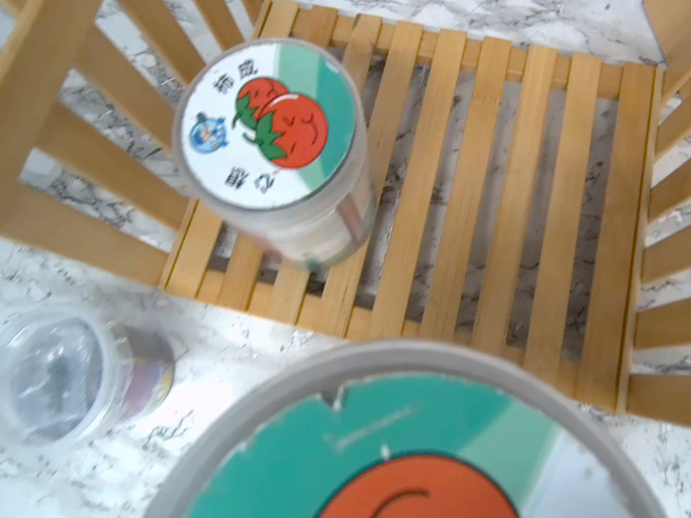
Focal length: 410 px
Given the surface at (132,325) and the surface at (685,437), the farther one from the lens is the surface at (132,325).
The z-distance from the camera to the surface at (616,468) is 0.056 metres.
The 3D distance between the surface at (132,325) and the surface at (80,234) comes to 0.097 metres.
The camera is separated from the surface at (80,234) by 0.209 metres.
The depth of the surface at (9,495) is 0.276 metres.
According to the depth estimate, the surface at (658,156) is 0.236 metres from the camera.
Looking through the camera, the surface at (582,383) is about 0.216 metres away.
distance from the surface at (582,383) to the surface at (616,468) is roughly 0.188 metres
